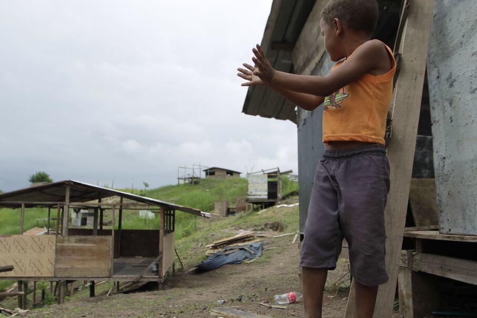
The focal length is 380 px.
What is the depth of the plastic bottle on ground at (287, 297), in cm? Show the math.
Opposite edges: (273, 300), (301, 296)
Actual size ≈ 35.2 cm
Size in pixels = √((301 − 273)² + (300 − 296)²) = 28 px
Depth = focal length × actual size / size in pixels = 380 × 35.2 / 28 = 477.7 cm
